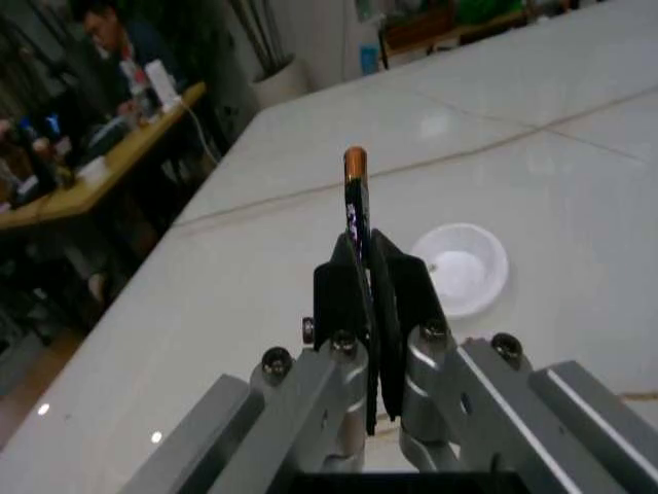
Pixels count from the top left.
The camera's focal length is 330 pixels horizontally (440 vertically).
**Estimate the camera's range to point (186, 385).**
About 14.4 inches from the camera.

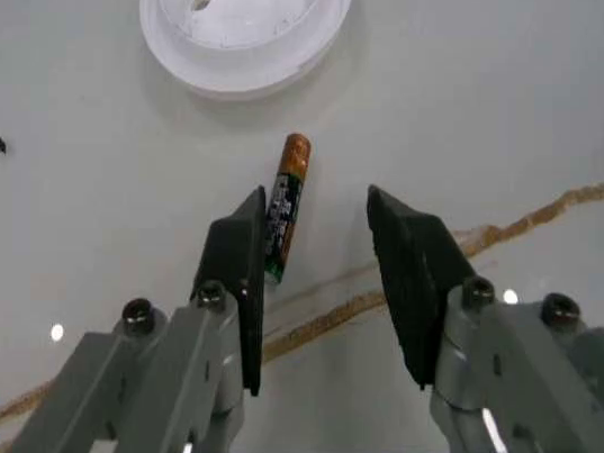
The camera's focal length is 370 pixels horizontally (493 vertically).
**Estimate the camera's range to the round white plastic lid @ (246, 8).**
About 5.7 inches from the camera.

